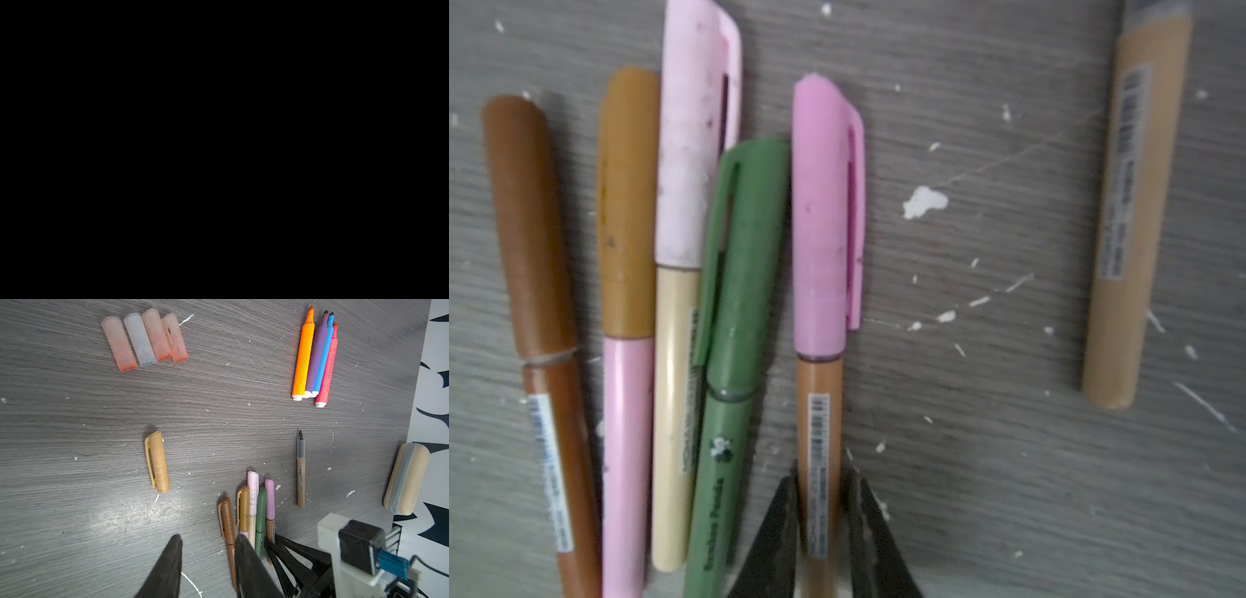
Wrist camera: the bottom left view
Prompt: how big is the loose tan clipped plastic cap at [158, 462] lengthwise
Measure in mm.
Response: I make the loose tan clipped plastic cap at [158, 462] about 57mm.

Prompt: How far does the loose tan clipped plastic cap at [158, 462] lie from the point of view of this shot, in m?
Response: Close to 0.169m.

